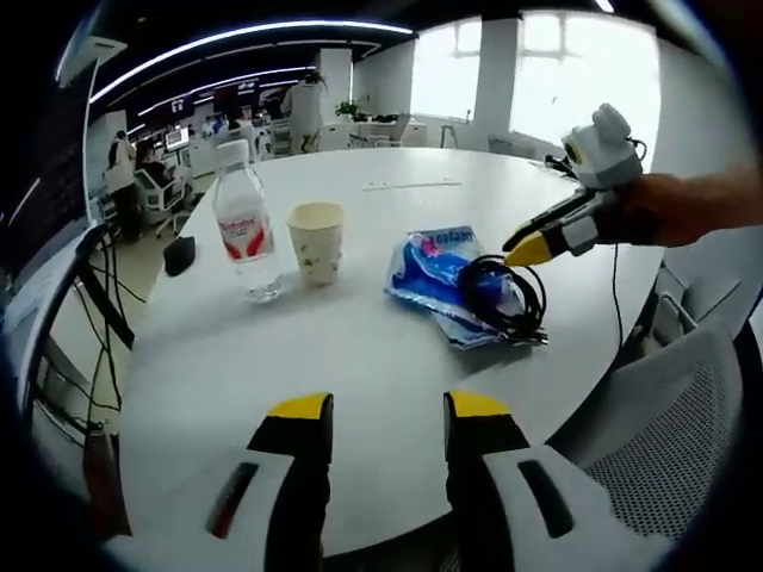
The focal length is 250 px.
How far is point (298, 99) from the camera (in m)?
2.003
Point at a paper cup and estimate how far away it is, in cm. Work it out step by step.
Position in the image: (308, 215)
Endpoints: (292, 243), (340, 243)
Span in pixels = 340 - 292 = 48 px
Actual span ~ 5.2 cm
Distance from the camera = focal length * actual span / span in pixels = 250 * 5.2 / 48 = 27.1 cm
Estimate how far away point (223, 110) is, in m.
1.989
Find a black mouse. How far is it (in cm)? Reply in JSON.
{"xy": [181, 253], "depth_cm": 29.9}
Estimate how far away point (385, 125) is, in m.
2.904
